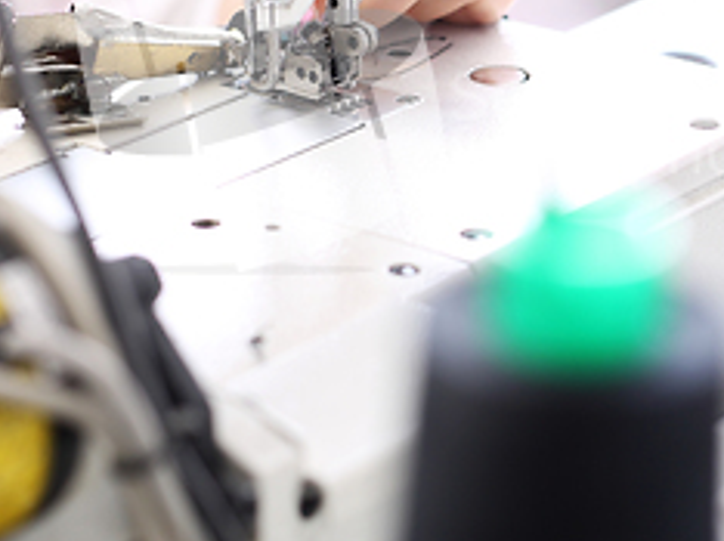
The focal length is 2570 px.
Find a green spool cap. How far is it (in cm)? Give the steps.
Pixel: (583, 292)
Opposite edges: (496, 350), (666, 236)
Apparent size = √((666 − 496)² + (350 − 236)²) = 205 px
True size ≈ 4.8 cm
Distance = focal length × true size / apparent size = 2570 × 4.8 / 205 = 60.2 cm
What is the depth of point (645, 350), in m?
0.602
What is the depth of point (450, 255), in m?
1.003
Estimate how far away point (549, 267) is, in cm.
59.9
